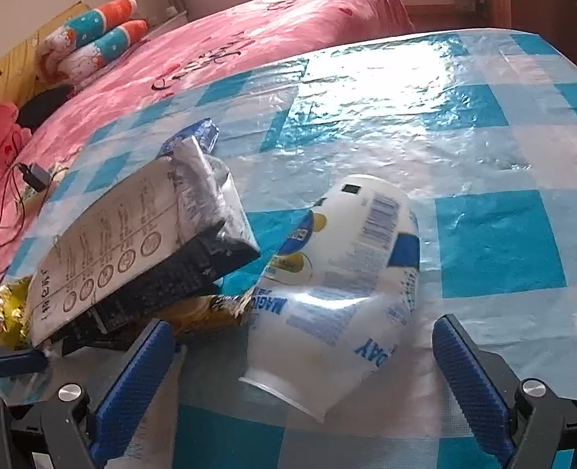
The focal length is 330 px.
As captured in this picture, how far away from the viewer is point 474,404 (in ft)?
0.239

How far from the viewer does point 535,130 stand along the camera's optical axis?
15.5cm

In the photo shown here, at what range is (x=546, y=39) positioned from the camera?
825 mm

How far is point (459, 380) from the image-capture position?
8.5cm

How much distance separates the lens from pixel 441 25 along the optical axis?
1618 millimetres

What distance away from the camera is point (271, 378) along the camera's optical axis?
10.4 centimetres

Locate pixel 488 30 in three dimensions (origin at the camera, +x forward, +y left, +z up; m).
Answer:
(0.251, -0.204, 0.212)

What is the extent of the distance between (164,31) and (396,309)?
2.667 metres

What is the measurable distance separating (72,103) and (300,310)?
1.810 m

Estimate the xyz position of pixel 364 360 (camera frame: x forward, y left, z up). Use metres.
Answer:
(0.103, -0.025, -0.042)

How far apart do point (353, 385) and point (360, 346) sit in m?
0.015

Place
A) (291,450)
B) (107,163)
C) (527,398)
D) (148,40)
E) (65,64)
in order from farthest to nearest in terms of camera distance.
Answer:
(148,40)
(65,64)
(107,163)
(291,450)
(527,398)

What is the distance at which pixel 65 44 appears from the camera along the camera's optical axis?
136.1 cm

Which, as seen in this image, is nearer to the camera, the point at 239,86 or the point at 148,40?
the point at 239,86

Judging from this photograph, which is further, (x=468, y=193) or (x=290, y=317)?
(x=468, y=193)

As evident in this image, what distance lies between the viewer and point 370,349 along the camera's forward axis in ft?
0.340

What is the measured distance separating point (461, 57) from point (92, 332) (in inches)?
12.97
